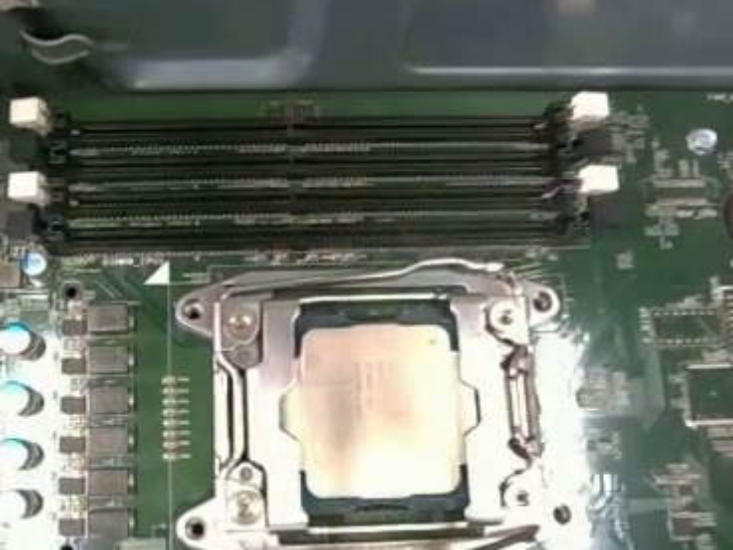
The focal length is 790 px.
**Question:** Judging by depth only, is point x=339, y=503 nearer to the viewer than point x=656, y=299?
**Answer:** Yes

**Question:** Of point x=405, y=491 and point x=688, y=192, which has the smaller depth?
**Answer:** Point x=405, y=491

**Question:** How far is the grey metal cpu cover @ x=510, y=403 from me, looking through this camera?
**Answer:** 207 mm

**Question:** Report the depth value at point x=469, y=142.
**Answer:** 227 mm

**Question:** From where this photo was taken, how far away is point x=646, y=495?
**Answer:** 213 mm

